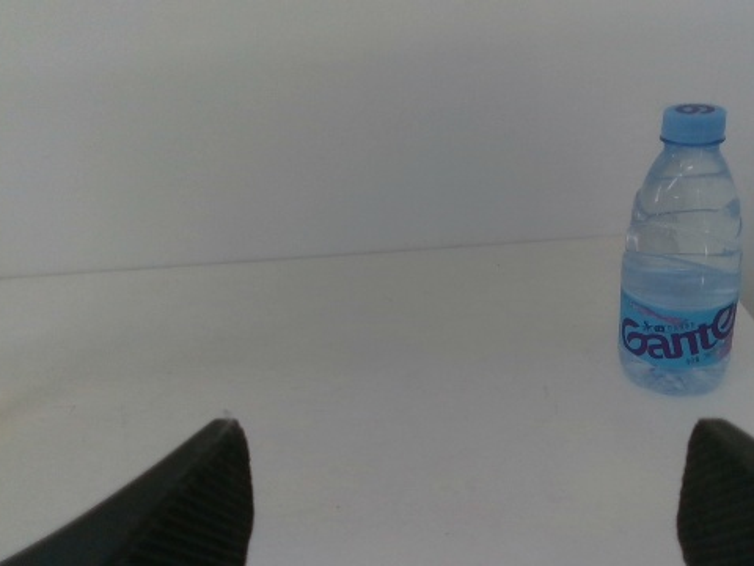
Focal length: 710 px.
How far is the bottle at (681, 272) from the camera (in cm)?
39.1
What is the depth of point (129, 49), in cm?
54.4
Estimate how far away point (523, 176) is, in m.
0.592
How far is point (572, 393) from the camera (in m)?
0.420
